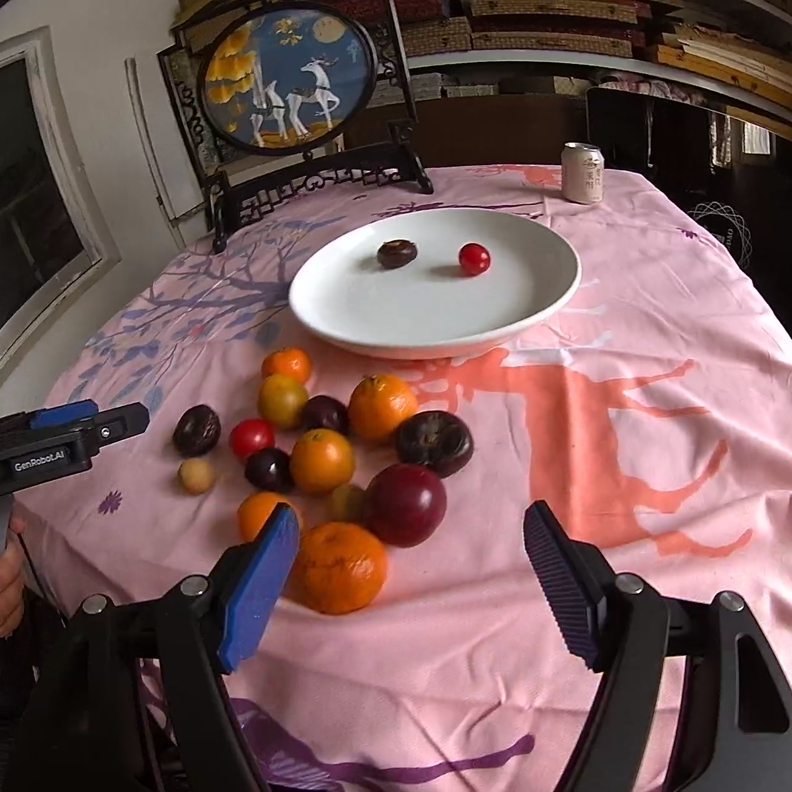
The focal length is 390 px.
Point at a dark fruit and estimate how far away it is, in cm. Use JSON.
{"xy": [435, 438], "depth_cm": 20.4}
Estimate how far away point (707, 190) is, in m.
1.582
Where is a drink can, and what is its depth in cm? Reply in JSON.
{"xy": [580, 159], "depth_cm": 42.6}
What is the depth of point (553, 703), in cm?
11.4
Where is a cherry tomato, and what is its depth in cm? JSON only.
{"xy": [250, 436], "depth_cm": 22.0}
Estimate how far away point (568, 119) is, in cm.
88.4
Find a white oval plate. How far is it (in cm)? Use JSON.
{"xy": [420, 309], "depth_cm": 31.4}
